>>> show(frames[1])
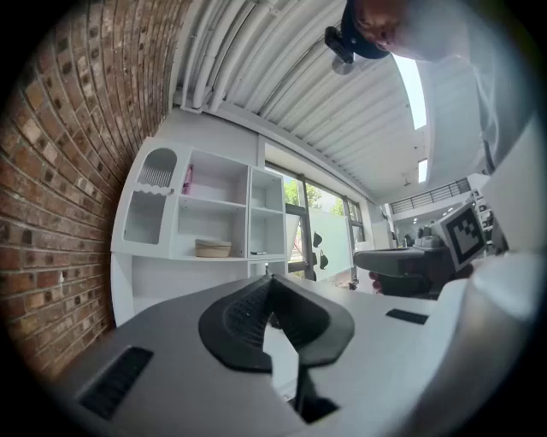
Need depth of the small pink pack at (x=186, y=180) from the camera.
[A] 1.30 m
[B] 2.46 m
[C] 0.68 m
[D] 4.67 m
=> [C]
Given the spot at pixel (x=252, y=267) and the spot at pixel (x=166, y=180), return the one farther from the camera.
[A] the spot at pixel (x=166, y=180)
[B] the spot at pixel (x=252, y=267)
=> [B]
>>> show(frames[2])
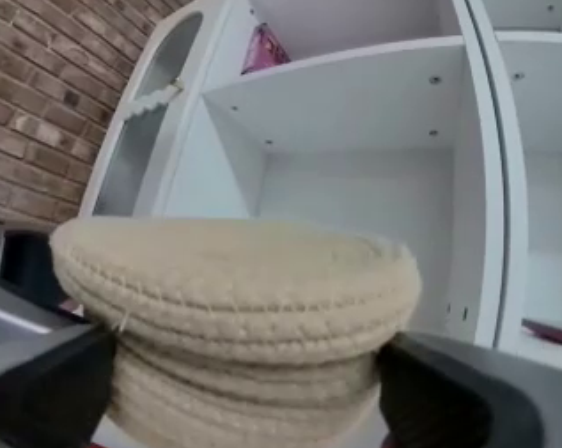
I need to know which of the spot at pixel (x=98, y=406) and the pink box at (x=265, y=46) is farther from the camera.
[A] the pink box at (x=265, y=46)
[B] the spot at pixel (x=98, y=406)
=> [A]
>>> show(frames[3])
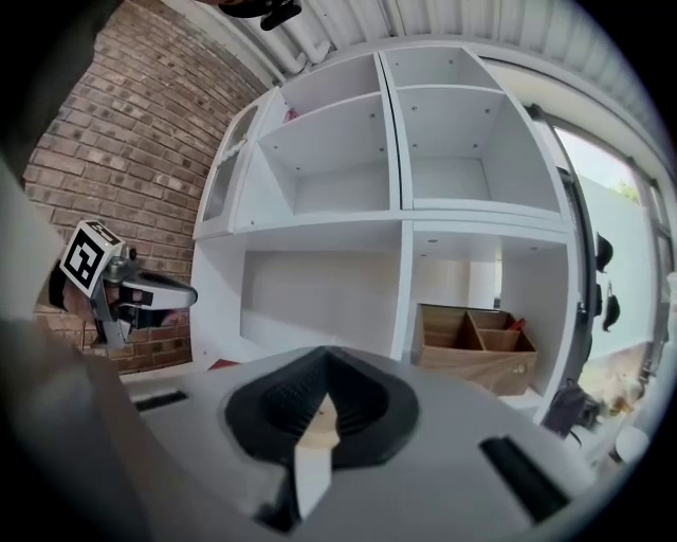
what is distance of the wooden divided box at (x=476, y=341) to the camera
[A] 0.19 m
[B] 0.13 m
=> [A]
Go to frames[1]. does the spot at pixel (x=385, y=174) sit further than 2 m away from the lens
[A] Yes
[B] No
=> [A]
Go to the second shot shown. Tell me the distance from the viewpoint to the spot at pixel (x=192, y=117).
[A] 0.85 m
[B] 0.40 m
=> [B]
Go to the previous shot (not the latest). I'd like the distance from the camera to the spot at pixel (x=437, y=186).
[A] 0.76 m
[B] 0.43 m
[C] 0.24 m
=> [B]
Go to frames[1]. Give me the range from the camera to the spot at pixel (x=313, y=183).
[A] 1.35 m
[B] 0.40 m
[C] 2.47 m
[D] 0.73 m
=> [C]
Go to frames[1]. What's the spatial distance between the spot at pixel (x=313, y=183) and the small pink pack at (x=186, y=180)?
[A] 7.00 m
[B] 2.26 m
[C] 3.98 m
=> [B]
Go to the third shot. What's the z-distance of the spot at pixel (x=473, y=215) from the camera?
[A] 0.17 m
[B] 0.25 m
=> [A]
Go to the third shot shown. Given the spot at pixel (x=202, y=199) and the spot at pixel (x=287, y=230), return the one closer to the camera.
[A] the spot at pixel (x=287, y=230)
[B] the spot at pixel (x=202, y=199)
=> [A]
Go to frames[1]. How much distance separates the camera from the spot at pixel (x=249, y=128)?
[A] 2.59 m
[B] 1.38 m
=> [B]
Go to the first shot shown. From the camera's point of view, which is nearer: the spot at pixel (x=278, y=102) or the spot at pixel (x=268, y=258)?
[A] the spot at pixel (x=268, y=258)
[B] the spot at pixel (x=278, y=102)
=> [A]
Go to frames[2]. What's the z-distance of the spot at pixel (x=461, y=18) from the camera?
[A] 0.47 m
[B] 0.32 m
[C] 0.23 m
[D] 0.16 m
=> [C]
